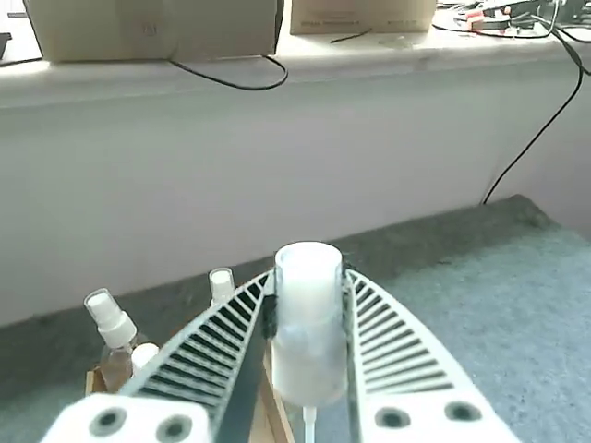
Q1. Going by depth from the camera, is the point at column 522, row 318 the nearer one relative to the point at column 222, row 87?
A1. No.

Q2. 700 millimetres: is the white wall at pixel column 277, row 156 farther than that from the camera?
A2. No.

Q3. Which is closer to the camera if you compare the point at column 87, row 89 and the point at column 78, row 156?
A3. The point at column 87, row 89.

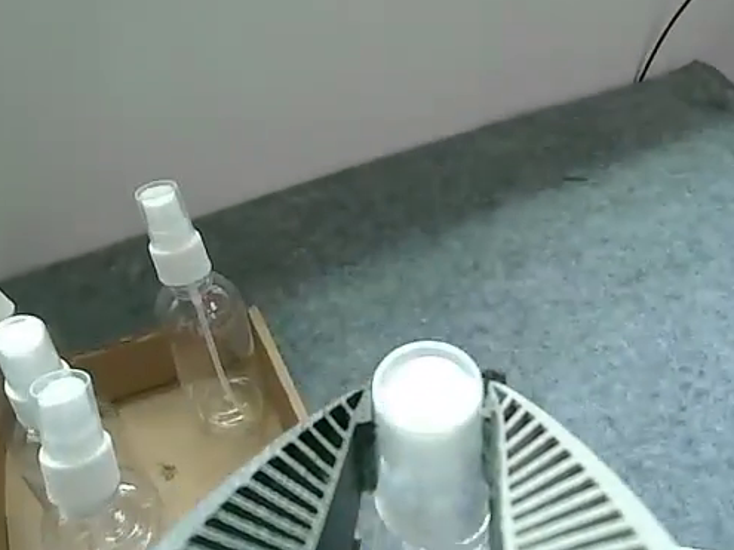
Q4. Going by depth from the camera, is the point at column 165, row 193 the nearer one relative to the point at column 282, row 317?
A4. Yes.

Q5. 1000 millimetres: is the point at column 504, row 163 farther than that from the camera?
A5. No.

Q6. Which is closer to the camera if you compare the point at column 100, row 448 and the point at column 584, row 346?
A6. The point at column 100, row 448.

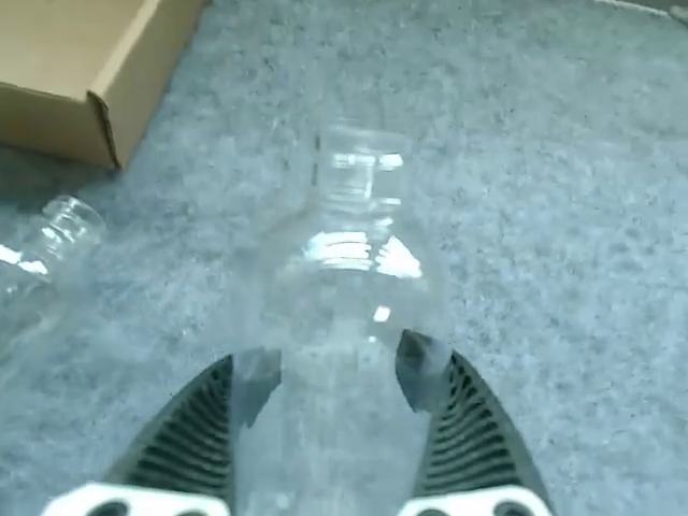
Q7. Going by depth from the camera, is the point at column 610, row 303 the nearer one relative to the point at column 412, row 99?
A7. Yes.

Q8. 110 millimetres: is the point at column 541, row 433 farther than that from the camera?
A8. Yes.

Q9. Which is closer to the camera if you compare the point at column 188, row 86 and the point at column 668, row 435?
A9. The point at column 668, row 435.

